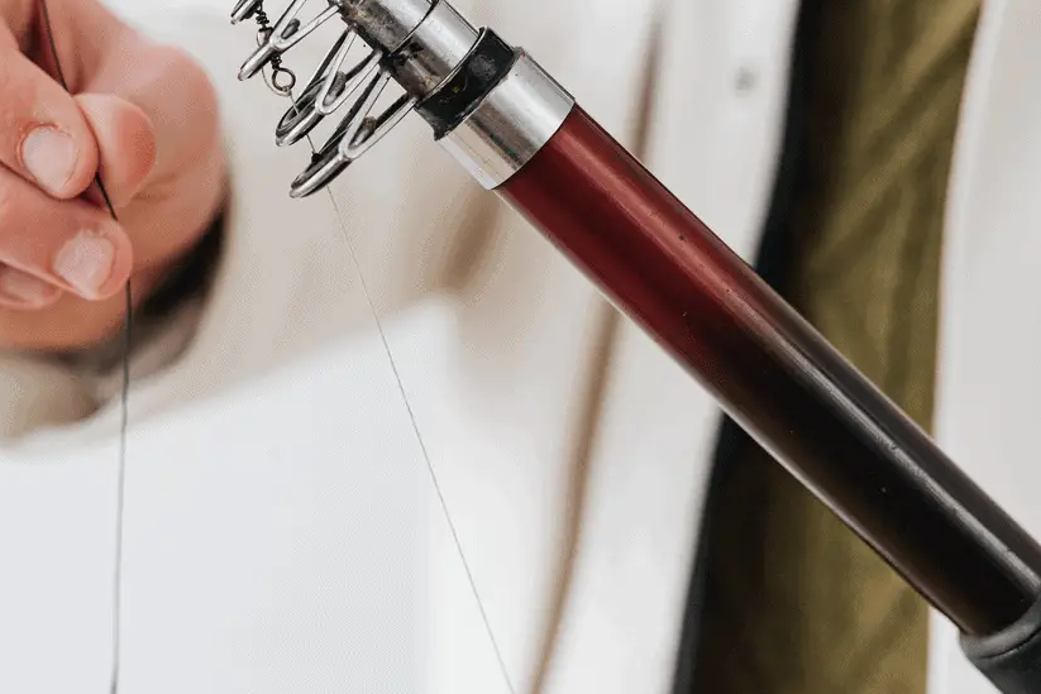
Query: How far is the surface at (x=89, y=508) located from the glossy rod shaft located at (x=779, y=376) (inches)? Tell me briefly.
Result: roughly 7.3 inches
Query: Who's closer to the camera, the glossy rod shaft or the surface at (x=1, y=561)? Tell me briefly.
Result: The glossy rod shaft, I think.
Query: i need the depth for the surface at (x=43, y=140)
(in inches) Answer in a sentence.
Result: Its depth is about 10.3 inches.
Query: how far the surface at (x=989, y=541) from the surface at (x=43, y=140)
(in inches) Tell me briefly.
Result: Approximately 8.2 inches.
